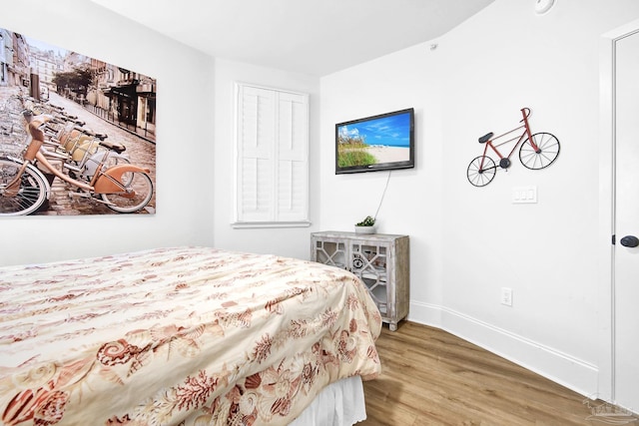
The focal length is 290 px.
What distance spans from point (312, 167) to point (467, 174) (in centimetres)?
167

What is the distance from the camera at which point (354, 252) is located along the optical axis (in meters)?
2.74

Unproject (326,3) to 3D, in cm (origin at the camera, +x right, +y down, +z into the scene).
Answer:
(6, -158, 221)

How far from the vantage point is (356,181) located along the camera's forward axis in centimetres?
319

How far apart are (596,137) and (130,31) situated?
3298 millimetres

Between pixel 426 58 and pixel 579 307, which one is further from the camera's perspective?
pixel 426 58

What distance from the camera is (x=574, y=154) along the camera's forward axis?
173 cm

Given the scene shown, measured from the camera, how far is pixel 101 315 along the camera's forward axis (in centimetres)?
83

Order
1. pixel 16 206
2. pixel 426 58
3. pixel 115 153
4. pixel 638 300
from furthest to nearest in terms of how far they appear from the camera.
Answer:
pixel 426 58
pixel 115 153
pixel 16 206
pixel 638 300

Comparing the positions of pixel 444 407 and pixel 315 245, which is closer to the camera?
pixel 444 407

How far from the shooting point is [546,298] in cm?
185

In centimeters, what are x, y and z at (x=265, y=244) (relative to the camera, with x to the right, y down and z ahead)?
(-59, 34, 315)

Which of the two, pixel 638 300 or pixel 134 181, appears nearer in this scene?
pixel 638 300

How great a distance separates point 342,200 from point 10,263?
2.67m

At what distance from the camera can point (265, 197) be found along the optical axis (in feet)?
10.3

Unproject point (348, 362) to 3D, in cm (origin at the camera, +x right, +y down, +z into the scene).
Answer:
(13, 66, 129)

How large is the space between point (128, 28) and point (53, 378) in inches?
107

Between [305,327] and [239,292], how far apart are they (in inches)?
10.9

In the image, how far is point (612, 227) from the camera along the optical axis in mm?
1548

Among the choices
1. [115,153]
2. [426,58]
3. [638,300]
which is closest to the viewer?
[638,300]

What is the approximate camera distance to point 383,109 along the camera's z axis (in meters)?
3.00

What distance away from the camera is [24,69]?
1.83m

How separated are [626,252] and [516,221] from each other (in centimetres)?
58
